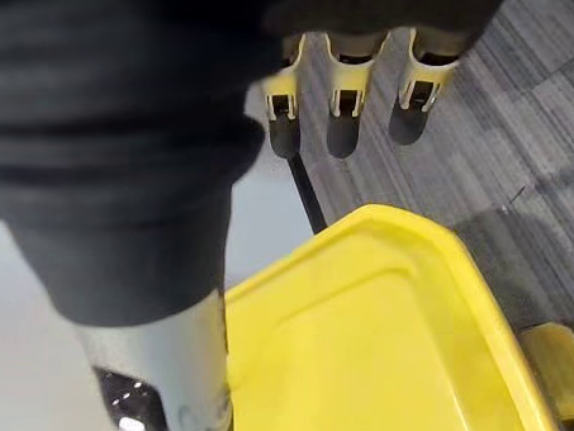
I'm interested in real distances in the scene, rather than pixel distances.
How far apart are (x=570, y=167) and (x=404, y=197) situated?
0.24m

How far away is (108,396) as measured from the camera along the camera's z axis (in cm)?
6.5

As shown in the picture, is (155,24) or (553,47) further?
(553,47)

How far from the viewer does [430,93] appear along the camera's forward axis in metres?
0.14

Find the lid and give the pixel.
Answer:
(393, 399)

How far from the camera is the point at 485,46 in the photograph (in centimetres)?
64.9

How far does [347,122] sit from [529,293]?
49.8cm

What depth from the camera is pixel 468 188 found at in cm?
62.0

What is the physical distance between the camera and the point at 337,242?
279 millimetres

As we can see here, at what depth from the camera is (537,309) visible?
516 millimetres

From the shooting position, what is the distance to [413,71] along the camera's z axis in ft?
0.42

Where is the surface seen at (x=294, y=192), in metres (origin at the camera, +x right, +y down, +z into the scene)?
(0.018, -0.054, 0.903)

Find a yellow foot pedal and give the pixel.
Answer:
[564,369]

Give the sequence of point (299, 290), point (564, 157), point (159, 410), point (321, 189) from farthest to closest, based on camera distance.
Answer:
point (321, 189), point (564, 157), point (299, 290), point (159, 410)

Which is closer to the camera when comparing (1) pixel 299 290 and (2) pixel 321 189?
(1) pixel 299 290

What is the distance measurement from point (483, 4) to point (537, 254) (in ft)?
1.85

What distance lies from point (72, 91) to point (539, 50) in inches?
28.33

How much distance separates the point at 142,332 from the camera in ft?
0.20

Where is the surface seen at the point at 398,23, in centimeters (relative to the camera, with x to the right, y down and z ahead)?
(2.1, -3.5, 7.4)
